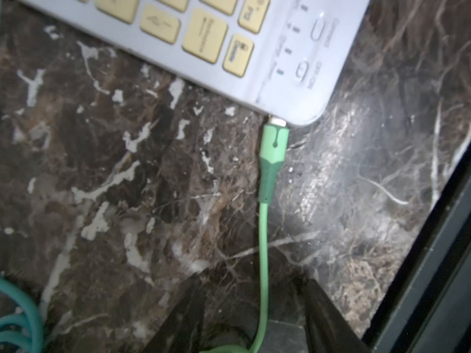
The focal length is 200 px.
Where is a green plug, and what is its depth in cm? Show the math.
Location: (276, 134)
Edge pixels: (265, 203), (276, 124)
Apparent size = √((276 − 265)² + (203 − 124)²) = 80 px
Actual size ≈ 3.2 cm
Depth = focal length × actual size ÷ apparent size = 200 × 3.2 ÷ 80 = 8.0 cm
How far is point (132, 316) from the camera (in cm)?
9.8
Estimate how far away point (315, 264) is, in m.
0.10
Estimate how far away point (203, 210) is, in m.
0.09
